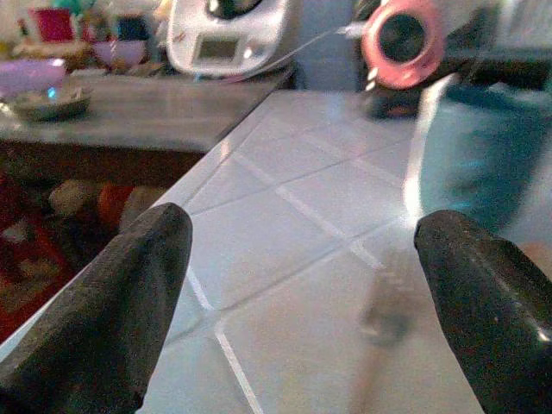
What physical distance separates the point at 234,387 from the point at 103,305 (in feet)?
0.355

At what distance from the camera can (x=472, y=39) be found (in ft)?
2.033

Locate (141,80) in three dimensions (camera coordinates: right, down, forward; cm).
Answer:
(-34.3, -31.2, 91.3)

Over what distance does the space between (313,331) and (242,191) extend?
6.59 inches

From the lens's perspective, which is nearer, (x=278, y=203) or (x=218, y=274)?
(x=218, y=274)

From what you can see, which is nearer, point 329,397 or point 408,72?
point 329,397

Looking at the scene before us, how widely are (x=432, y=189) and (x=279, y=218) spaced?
110 millimetres

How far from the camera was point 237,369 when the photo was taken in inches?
6.09

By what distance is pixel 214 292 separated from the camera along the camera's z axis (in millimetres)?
199

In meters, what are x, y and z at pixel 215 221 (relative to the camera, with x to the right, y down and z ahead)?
(-0.045, 0.017, 0.270)

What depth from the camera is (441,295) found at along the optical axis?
8.6cm

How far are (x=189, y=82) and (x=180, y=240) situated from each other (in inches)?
33.60

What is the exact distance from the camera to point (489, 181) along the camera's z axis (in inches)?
8.17

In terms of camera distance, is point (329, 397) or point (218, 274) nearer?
point (329, 397)

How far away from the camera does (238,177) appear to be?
1.128 feet

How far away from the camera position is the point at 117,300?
0.202 feet

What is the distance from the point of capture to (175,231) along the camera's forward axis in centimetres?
8.5
